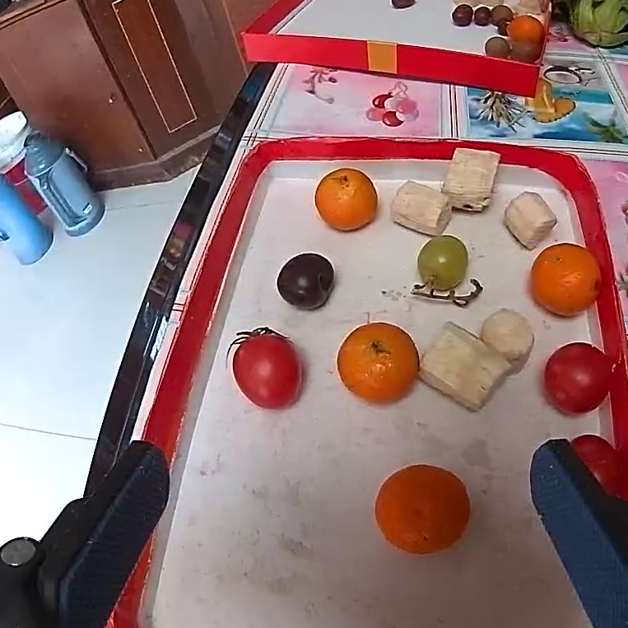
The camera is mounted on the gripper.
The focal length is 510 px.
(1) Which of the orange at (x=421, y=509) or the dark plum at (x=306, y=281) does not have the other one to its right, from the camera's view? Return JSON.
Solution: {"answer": "the orange"}
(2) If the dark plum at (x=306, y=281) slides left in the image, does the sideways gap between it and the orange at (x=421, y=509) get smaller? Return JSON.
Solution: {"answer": "no"}
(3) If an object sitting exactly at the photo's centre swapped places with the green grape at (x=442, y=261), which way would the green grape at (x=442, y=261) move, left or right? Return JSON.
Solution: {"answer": "left"}
